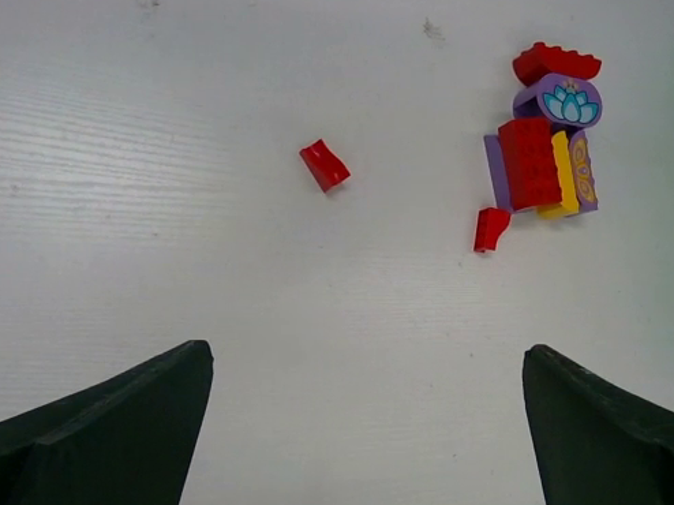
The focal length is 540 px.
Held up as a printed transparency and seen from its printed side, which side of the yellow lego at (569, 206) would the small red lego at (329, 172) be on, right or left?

left

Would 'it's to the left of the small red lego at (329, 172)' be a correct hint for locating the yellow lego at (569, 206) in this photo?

no

